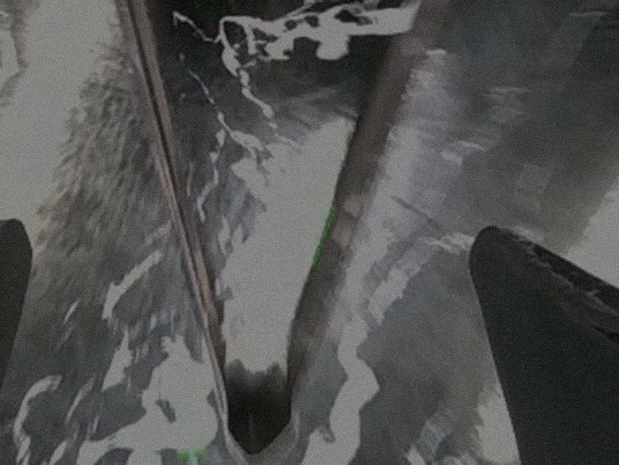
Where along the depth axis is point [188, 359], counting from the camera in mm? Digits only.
263
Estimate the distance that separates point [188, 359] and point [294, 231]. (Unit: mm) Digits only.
57
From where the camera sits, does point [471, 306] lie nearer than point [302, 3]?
no
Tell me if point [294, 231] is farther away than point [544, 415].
yes
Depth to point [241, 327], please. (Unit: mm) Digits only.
259
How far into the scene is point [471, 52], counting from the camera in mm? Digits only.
228
